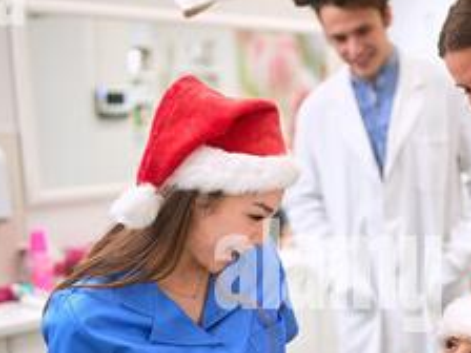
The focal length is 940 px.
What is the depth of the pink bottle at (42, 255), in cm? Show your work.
Opposite edges: (40, 227), (42, 291)
Actual span ≈ 17.5 cm
Span in pixels = √((42 - 40)² + (291 - 227)²) = 64 px
Distance = focal length × actual span / span in pixels = 940 × 17.5 / 64 = 257.0 cm
